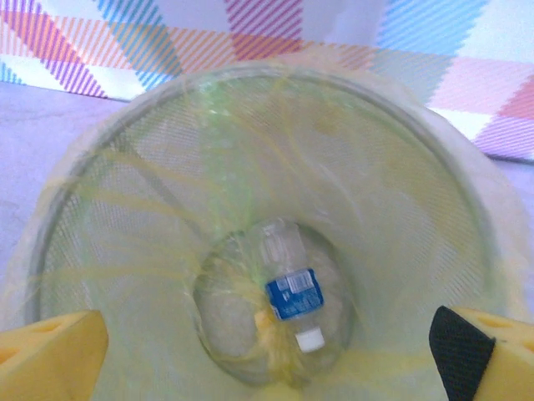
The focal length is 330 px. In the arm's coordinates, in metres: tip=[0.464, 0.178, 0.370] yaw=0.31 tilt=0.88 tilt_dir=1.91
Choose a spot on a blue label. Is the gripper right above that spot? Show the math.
Blue label: pixel (295, 296)
Where the gripper would land: (279, 343)
Error right in the picture ≈ 0.022 m
Error up in the picture ≈ 0.051 m
Picture right, in the arm's axes = (cos(yaw), sin(yaw)) = (cos(0.31), sin(0.31)) = (0.952, 0.305)
Picture up, in the arm's axes = (-sin(yaw), cos(yaw)) = (-0.305, 0.952)
Move = error right · picture right + error up · picture up = 0.022 · (0.952, 0.305) + 0.051 · (-0.305, 0.952) = (0.005, 0.055) m
New position = tip + move = (0.464, 0.178) + (0.005, 0.055) = (0.469, 0.233) m
Length of the move = √(0.005² + 0.055²) = 0.055 m
Lined up (within 0.02 m)? 0.055 ≥ 0.02, so no
